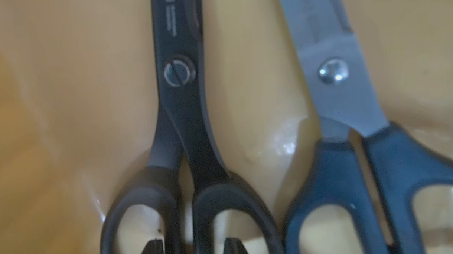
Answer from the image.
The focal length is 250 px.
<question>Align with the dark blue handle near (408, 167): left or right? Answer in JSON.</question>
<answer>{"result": "right"}</answer>
